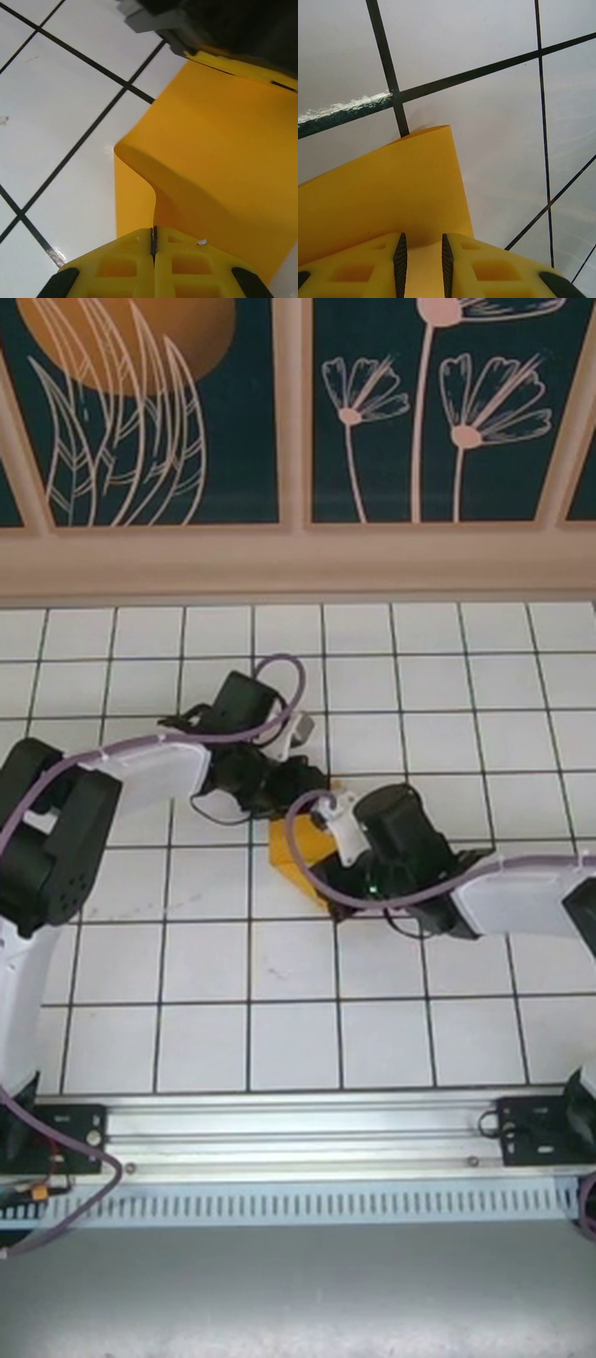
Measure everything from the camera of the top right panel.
L/R of the sheet at (376,194) w.r.t. gripper: left
the sheet at (376,194) vert. offset from the gripper axis, wrist cam (inches; use signs: + is up): +0.9
the sheet at (376,194) z-depth (inches): 3.3
